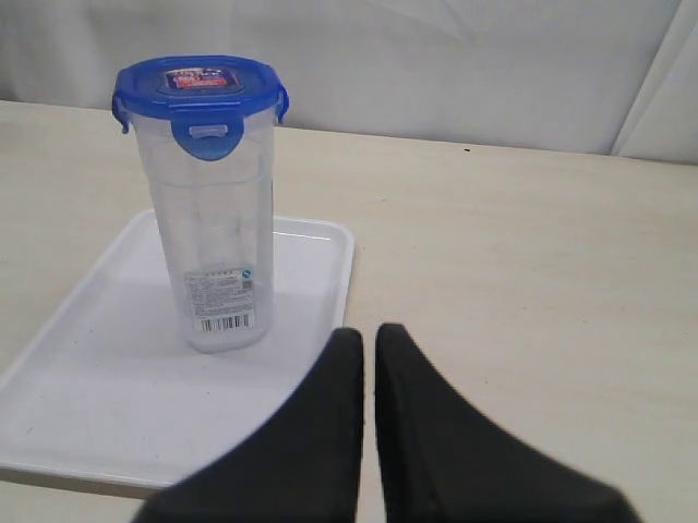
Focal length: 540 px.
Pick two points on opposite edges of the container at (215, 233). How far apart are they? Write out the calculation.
Actual span ≈ 18.0 cm
Edges: (184, 55), (270, 321)
Span in pixels = √((270 − 184)² + (321 − 55)²) = 280 px
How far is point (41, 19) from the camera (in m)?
0.646
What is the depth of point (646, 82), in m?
0.617
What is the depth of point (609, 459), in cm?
31.5
